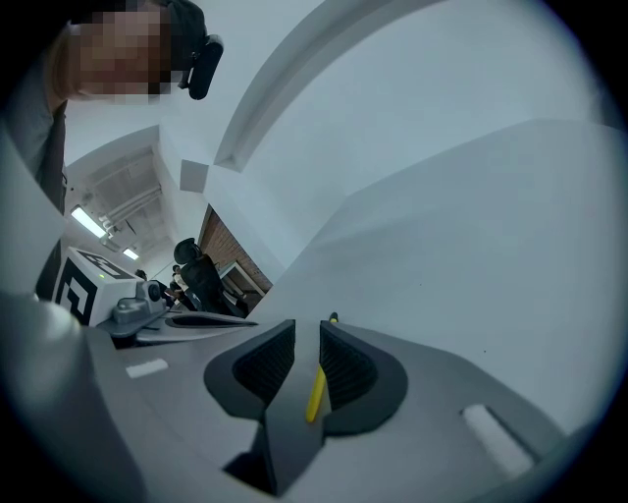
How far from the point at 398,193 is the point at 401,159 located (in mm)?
293

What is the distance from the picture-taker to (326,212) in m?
0.84

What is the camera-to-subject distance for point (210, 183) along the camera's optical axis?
933mm

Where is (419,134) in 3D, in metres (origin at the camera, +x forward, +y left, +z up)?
(0.402, -0.394, 0.434)

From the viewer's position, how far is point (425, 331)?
0.09m

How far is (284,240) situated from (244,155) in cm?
66.3

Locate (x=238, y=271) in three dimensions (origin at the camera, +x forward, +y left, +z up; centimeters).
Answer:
(212.6, 115.4, -33.3)

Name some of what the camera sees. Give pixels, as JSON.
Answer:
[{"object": "knife", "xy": [315, 393]}]

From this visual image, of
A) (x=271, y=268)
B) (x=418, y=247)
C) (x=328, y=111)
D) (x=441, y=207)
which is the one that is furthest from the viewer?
(x=271, y=268)

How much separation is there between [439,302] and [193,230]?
2846 millimetres

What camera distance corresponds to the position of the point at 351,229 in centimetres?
35.0

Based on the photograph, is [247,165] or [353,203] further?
[247,165]

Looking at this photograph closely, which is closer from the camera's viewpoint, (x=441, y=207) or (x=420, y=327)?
(x=420, y=327)

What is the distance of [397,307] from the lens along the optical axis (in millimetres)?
124

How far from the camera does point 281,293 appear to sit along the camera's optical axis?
30.0 centimetres

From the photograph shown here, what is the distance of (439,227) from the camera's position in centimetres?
16.4

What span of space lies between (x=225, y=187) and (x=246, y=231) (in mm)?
352

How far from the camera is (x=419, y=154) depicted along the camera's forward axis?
0.45m
